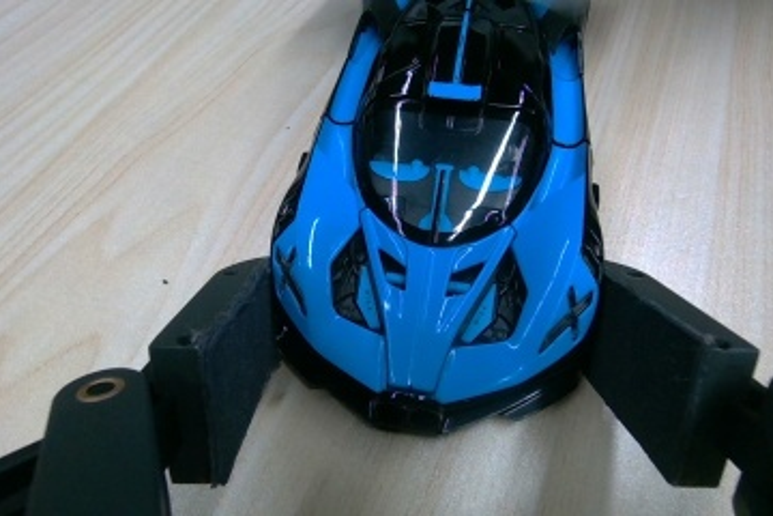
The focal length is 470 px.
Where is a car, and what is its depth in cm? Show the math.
Position in the image: (436, 239)
Edges: (278, 217), (595, 217)
Size in pixels = 595 - 278 = 317 px
True size: about 6.0 cm
Depth = focal length * true size / size in pixels = 470 * 6.0 / 317 = 8.9 cm
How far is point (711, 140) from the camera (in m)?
0.14
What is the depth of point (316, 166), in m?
0.09
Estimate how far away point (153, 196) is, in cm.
13.4
